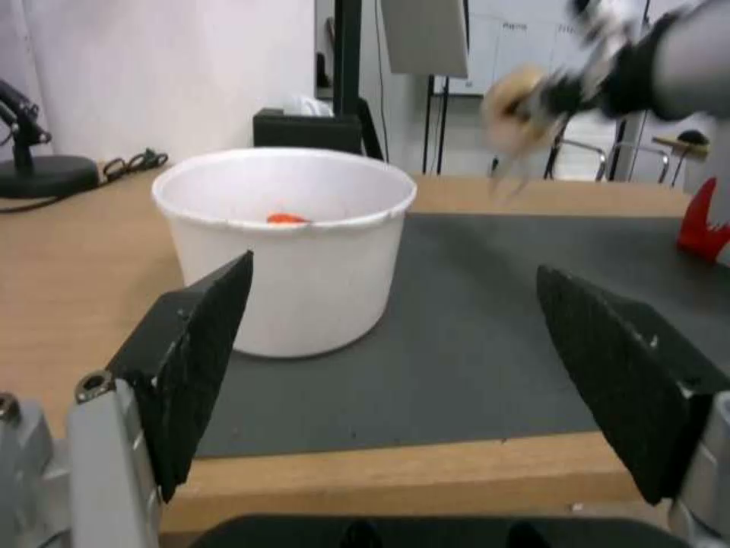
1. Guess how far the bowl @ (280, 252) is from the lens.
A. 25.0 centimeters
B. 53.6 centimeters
A
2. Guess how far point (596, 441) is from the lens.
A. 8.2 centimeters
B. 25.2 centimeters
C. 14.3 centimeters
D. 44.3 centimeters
B
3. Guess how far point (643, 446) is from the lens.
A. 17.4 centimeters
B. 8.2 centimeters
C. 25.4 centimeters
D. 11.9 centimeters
B
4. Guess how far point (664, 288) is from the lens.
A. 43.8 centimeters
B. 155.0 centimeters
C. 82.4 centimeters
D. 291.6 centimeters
A
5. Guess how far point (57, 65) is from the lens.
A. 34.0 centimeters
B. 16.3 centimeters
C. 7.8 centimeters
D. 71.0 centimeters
D
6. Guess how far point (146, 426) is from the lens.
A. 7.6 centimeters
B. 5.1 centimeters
A
